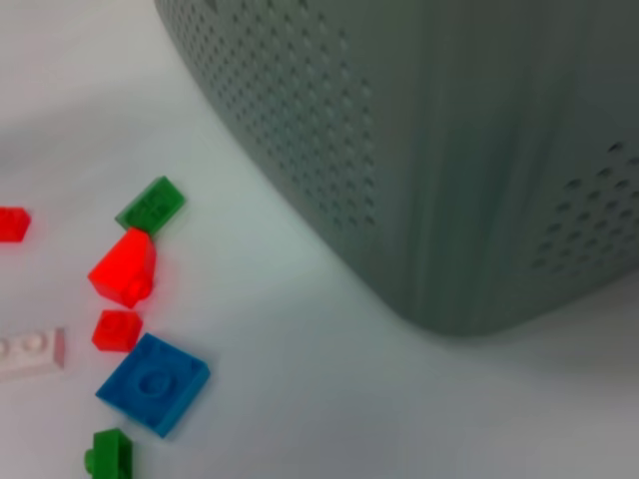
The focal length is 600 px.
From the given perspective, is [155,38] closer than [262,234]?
No

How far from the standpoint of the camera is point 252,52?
0.229 metres

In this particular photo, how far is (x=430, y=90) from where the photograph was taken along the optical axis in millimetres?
144

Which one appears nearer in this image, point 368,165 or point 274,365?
point 368,165

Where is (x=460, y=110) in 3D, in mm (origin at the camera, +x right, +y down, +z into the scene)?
(32, -31, 144)

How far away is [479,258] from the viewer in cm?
18.9

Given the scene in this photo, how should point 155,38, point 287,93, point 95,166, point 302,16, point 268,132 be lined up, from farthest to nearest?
point 155,38 > point 95,166 > point 268,132 > point 287,93 > point 302,16

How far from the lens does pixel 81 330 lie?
0.884ft

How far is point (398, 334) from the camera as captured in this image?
0.257m

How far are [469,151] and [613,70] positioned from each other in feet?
0.118

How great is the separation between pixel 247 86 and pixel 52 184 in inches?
5.51

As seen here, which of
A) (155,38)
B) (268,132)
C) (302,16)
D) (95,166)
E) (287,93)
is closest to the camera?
(302,16)

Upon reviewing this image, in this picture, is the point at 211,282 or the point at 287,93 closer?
the point at 287,93

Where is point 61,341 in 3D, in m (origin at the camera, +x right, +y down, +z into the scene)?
(-0.115, 0.043, 0.265)

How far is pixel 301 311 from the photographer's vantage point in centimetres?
26.7

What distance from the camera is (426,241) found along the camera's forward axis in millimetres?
190

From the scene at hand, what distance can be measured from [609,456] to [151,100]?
0.989 ft

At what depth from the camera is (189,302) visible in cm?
27.4

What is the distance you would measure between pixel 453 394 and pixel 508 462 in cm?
3.1

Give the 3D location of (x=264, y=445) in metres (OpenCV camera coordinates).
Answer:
(-0.023, 0.077, 0.232)

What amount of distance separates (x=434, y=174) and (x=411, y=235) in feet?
0.106

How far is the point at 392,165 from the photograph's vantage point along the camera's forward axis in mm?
177

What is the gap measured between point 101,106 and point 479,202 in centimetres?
27.5
